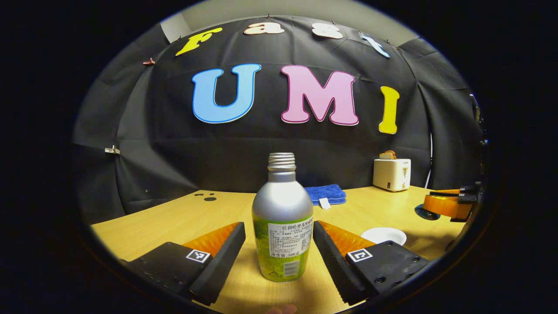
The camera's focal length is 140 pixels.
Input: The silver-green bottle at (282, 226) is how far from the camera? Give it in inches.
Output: 4.6
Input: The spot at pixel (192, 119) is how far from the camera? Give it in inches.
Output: 20.3
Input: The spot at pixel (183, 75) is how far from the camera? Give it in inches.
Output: 18.6
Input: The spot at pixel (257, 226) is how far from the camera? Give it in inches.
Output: 5.0
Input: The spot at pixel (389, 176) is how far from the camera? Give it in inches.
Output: 21.8
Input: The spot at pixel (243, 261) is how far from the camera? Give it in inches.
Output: 7.0
